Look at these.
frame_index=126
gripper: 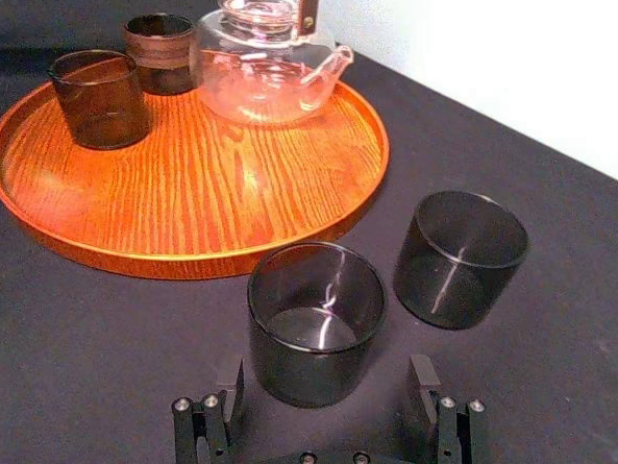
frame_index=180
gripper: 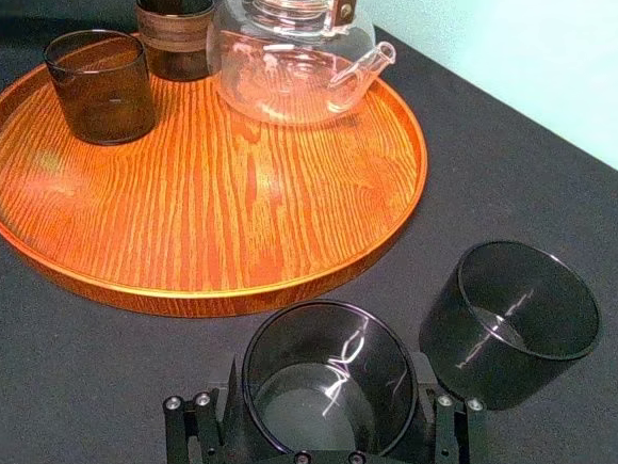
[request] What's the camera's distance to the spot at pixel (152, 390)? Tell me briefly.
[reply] 19.8cm.
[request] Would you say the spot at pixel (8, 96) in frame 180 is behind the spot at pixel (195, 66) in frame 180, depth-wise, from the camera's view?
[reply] no
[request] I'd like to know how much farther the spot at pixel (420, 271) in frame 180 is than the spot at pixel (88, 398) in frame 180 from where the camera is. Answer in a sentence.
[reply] The gap is 7.2cm.
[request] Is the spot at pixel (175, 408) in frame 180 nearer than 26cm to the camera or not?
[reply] yes
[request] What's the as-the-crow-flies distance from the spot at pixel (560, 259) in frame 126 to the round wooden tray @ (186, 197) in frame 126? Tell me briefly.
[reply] Around 28.2cm, point to point.
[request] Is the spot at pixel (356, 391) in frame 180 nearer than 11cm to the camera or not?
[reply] no
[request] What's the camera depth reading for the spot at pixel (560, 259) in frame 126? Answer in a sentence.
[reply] Its depth is about 29.8cm.
